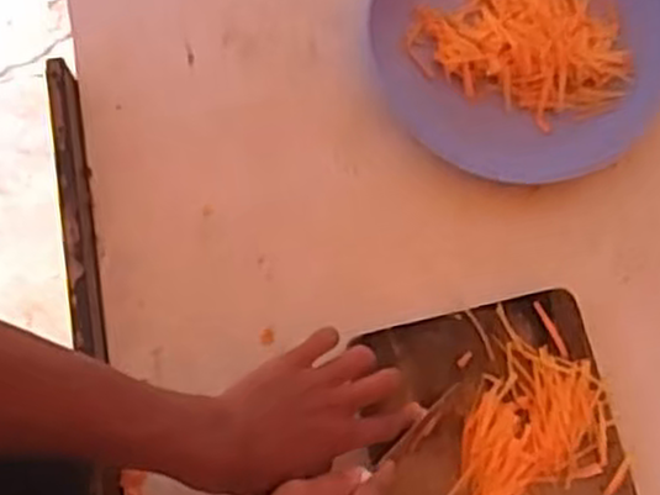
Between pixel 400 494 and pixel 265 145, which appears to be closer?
pixel 400 494

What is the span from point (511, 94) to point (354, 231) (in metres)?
0.15

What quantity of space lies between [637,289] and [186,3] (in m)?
0.40

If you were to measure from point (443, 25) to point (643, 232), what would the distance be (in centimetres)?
21.2

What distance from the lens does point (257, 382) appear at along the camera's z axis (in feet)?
1.94

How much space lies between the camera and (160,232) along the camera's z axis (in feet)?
2.25

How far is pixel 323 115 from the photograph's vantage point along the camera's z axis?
714mm

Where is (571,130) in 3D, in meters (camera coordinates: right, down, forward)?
(0.177, -0.086, 0.706)

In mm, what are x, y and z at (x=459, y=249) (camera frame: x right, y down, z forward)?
(93, 2, 688)

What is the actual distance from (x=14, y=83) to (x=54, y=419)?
1195 millimetres

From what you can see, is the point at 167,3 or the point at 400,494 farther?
the point at 167,3

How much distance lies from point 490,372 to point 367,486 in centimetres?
13.0

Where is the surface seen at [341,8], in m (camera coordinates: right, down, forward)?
(0.008, -0.180, 0.723)

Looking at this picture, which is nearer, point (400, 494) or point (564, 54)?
point (400, 494)

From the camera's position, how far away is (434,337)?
66.0 centimetres

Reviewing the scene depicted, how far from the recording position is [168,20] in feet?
2.33

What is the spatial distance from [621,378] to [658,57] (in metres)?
0.24

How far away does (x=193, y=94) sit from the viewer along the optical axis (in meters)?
0.71

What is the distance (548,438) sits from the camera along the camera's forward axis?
63.5 cm

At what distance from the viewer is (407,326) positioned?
663 mm

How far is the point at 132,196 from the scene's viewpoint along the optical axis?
687mm
